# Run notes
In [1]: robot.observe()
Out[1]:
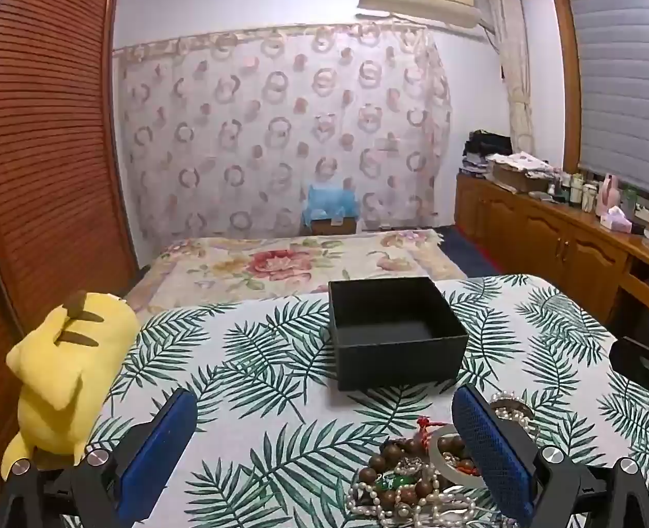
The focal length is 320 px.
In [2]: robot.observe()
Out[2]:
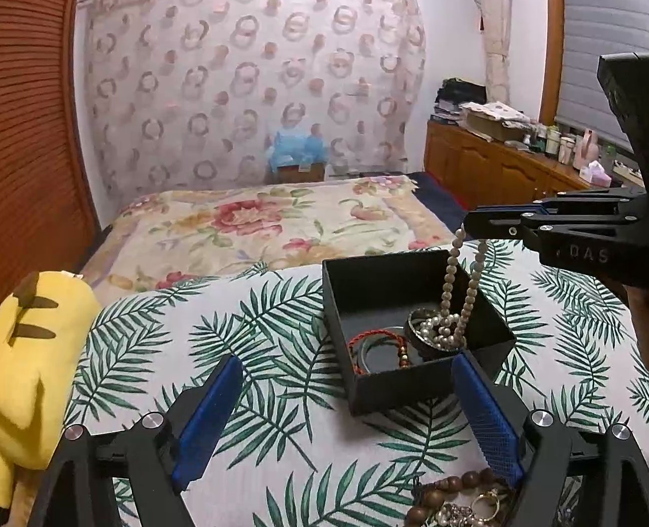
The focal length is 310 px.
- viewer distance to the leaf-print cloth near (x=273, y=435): 0.6 feet.
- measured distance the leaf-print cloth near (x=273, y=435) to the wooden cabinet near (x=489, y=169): 5.9 feet.
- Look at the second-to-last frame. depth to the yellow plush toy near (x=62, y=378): 1.2 feet.
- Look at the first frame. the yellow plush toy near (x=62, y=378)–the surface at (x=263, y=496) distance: 1.4 feet.
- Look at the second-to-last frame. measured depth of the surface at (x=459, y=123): 6.8 feet.
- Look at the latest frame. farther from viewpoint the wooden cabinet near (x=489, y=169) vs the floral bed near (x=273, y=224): The wooden cabinet.
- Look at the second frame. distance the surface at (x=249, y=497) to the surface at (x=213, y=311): 0.6 feet.
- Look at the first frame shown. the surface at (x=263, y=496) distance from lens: 0.6 feet.
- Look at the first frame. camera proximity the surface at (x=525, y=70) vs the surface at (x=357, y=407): The surface at (x=357, y=407).
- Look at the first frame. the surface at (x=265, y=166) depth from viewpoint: 6.8 feet.
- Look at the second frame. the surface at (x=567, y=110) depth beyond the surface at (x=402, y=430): 3.6 feet.
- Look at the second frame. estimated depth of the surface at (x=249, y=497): 0.5 feet.
